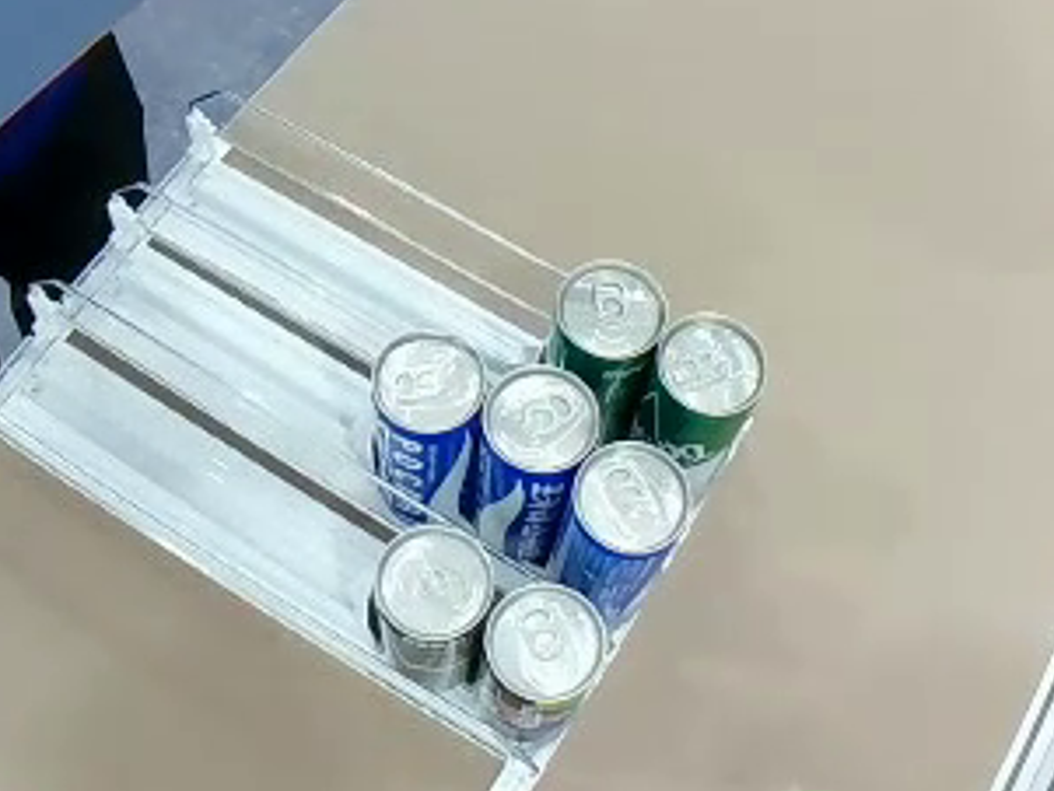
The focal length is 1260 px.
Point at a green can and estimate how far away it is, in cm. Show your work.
Position in the image: (709, 383)
Opposite edges: (653, 375), (753, 408)
Span in pixels = √((753 − 653)² + (408 − 375)²) = 105 px
True span ≈ 4.8 cm
Distance from the camera = focal length × true span ÷ span in pixels = 1260 × 4.8 ÷ 105 = 57.6 cm
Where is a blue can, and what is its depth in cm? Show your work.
Position in the image: (428, 383)
Opposite edges: (376, 428), (474, 428)
Span in pixels = 474 − 376 = 98 px
True span ≈ 4.4 cm
Distance from the camera = focal length × true span ÷ span in pixels = 1260 × 4.4 ÷ 98 = 56.6 cm
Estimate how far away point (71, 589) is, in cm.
66.1
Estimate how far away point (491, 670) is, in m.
0.53
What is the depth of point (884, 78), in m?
0.81
